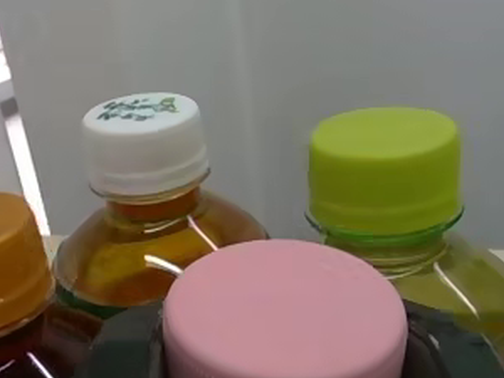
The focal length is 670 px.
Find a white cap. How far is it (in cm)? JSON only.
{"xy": [147, 150], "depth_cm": 14.5}
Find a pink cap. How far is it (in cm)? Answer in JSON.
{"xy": [284, 331], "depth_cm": 7.9}
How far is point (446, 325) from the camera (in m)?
0.082
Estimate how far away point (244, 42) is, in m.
0.826
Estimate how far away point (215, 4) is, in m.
0.816
